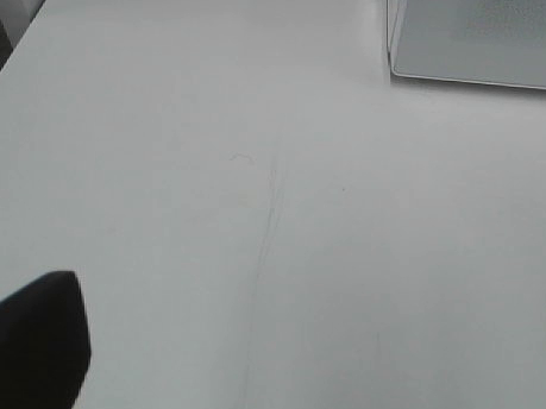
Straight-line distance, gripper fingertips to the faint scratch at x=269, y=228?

approximately 31.1 centimeters

